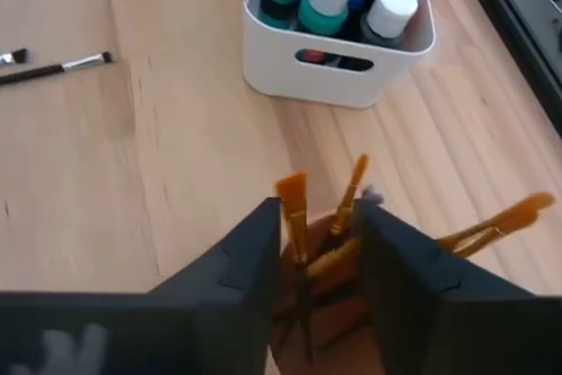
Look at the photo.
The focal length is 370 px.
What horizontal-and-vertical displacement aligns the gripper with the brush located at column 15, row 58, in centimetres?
left by 22.0, up by 4.1

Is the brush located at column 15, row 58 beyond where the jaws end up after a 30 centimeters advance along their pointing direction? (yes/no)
no

